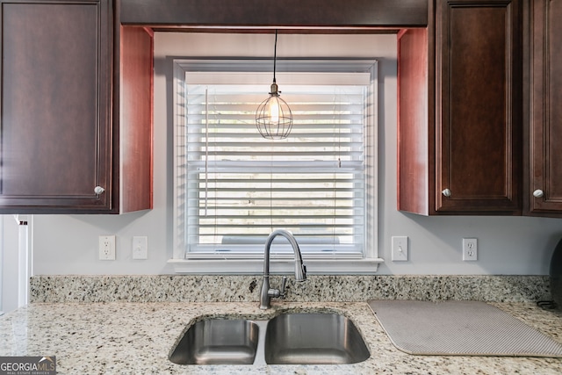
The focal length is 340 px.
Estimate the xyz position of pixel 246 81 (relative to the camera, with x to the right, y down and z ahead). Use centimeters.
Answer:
(-17, -51, 164)

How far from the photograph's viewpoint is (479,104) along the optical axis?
1.31 meters

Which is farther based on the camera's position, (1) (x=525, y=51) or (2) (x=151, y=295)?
(2) (x=151, y=295)

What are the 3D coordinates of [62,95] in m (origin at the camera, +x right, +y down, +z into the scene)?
(-0.83, -0.35, 1.29)

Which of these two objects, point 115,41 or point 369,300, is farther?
point 369,300

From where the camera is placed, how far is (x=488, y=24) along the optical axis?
1317mm

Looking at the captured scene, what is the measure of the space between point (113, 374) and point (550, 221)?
1948 millimetres

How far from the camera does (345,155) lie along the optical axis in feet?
5.52

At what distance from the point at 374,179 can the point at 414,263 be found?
17.7 inches

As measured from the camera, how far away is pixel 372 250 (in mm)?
1646

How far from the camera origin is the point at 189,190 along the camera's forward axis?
1669 millimetres

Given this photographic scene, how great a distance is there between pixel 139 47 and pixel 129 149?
0.46m

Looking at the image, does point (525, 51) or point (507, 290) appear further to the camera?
point (507, 290)

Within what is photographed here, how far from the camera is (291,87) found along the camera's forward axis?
166 cm

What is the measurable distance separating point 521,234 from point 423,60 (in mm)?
990

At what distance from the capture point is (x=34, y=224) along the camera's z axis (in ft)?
5.24

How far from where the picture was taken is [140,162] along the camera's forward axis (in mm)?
1519

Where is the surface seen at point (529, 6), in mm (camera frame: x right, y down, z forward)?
(958, -698, 1309)

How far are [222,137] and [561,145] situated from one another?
1389 millimetres

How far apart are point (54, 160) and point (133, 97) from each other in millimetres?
388

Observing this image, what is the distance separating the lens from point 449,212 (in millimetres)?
1331
